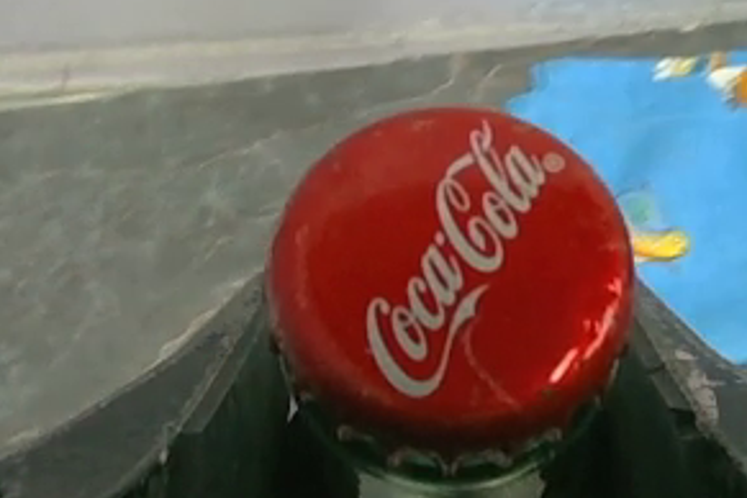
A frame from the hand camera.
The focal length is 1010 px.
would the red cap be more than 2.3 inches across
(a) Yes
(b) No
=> b
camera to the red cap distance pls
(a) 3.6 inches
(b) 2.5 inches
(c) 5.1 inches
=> a
